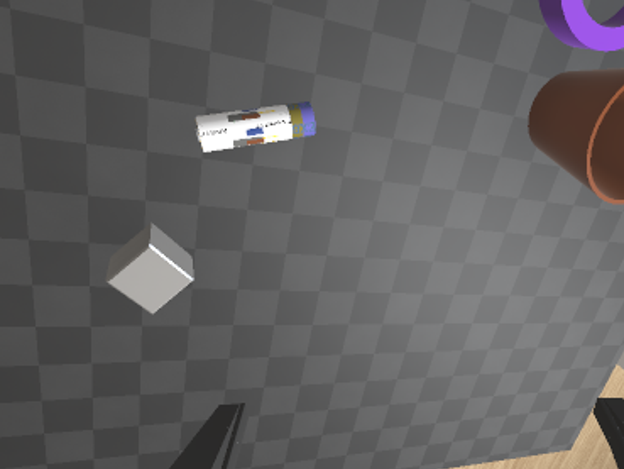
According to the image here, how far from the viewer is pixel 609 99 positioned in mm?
284

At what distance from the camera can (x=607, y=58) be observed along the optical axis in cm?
36.4

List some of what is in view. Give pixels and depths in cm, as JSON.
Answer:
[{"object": "battery", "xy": [256, 126], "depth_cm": 30.5}, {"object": "cube", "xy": [151, 268], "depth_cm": 31.1}]

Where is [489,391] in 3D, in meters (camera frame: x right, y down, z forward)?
(0.194, 0.172, 0.495)

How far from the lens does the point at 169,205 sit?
0.335 metres

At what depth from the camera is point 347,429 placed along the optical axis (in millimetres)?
463

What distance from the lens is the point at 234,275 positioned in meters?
0.366

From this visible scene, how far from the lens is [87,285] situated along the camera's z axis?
0.344m

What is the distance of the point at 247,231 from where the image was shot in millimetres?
354

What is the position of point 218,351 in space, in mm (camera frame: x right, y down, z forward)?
(-71, 94, 390)

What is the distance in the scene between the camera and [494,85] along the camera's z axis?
352 millimetres

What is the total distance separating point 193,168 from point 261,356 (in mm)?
164
